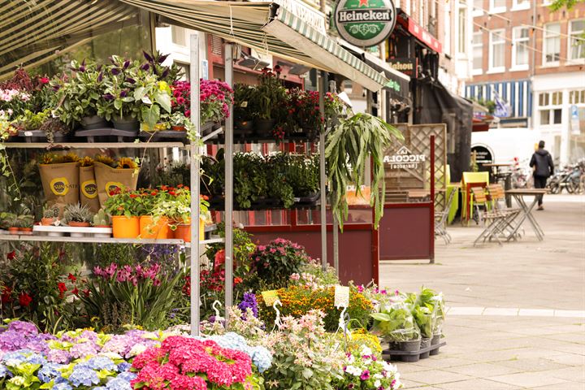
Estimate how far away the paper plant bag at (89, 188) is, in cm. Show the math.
Opposite edges: (84, 165), (92, 212)
True size ≈ 28.1 cm
Size in pixels = √((92 - 84)² + (212 - 165)²) = 48 px
Focal length ≈ 860 px
Distance from the camera = focal length · true size / size in pixels = 860 · 28.1 / 48 = 503.5 cm
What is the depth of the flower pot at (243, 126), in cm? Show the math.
Opposite edges: (234, 126), (252, 126)
True size ≈ 14.6 cm
Size in pixels = 252 - 234 = 18 px
Distance from the camera = focal length · true size / size in pixels = 860 · 14.6 / 18 = 697.6 cm
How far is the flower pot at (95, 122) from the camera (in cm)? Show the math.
Opposite edges: (81, 123), (106, 121)
True size ≈ 13.4 cm
Size in pixels = √((106 - 81)² + (123 - 121)²) = 25 px
Distance from the camera = focal length · true size / size in pixels = 860 · 13.4 / 25 = 461.0 cm
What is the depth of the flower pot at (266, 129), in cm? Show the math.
Opposite edges: (255, 128), (273, 128)
True size ≈ 14.4 cm
Size in pixels = 273 - 255 = 18 px
Distance from the camera = focal length · true size / size in pixels = 860 · 14.4 / 18 = 688.0 cm
